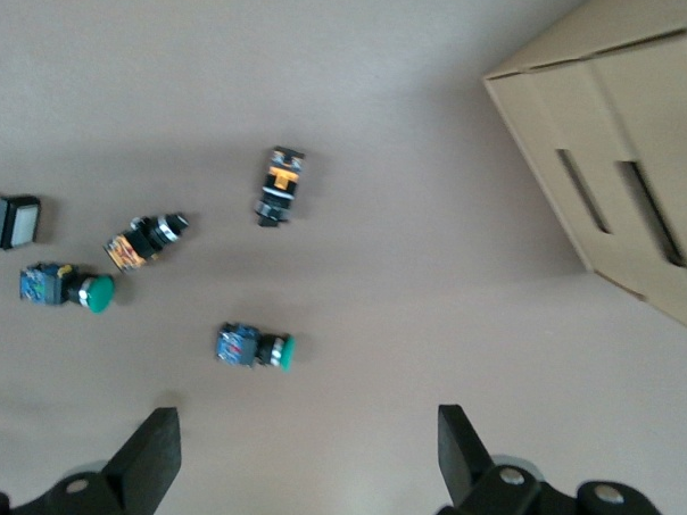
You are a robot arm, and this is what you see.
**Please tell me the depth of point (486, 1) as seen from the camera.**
0.393m

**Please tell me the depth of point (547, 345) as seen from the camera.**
0.506m

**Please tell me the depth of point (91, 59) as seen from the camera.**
0.393m

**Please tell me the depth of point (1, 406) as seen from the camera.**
0.496m

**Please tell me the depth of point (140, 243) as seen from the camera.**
0.418m

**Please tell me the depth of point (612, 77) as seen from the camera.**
0.242m

